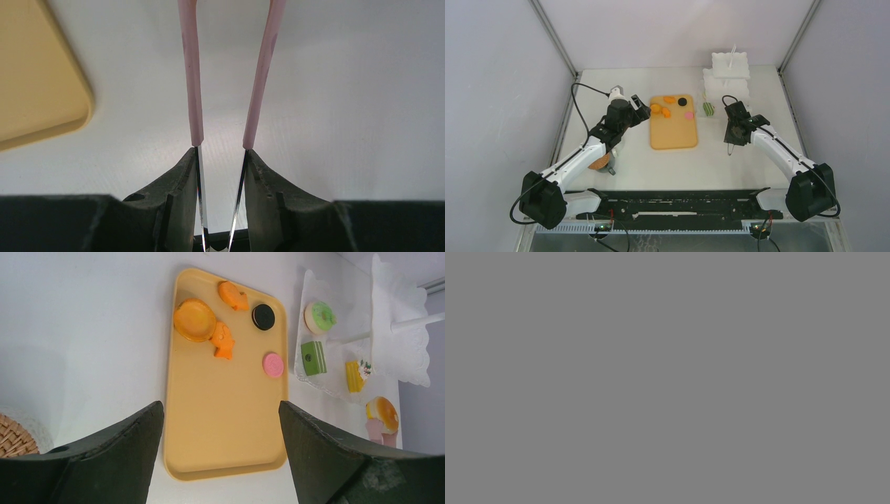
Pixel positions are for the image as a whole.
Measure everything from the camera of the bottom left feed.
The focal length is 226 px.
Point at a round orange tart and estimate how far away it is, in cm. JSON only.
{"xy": [195, 319], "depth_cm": 32.1}
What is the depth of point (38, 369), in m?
0.240
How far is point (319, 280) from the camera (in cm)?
51.9
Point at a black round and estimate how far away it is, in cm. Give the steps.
Position in the image: (263, 316)
Endpoints: (263, 304), (263, 330)
Span in pixels = 330 - 304 = 26 px
Real span: about 4.8 cm
Depth = focal length * real span / span in pixels = 226 * 4.8 / 26 = 41.7 cm
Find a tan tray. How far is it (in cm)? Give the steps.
Position in the image: (226, 430)
Endpoints: (224, 475), (229, 281)
Span in pixels = sqrt((229 - 224)^2 + (475 - 281)^2) = 194 px
Real span: about 30.5 cm
Depth = focal length * real span / span in pixels = 226 * 30.5 / 194 = 35.5 cm
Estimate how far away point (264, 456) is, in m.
0.382
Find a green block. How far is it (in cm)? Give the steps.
Position in the image: (314, 357)
Endpoints: (310, 341), (315, 374)
Span in pixels = sqrt((315 - 310)^2 + (374 - 341)^2) = 33 px
Real span: about 6.6 cm
Depth = focal length * real span / span in pixels = 226 * 6.6 / 33 = 45.2 cm
